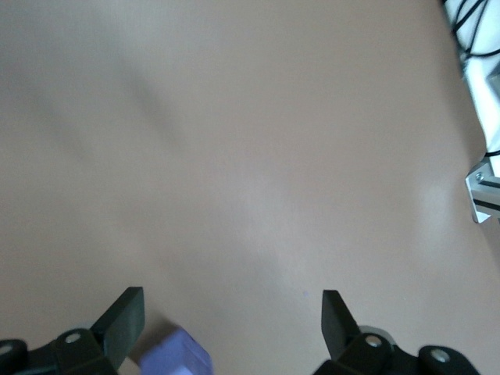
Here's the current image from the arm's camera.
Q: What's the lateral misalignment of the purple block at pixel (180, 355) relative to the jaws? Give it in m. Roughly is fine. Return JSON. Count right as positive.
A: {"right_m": -0.07}
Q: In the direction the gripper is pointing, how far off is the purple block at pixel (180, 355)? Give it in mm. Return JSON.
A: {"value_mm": 145}
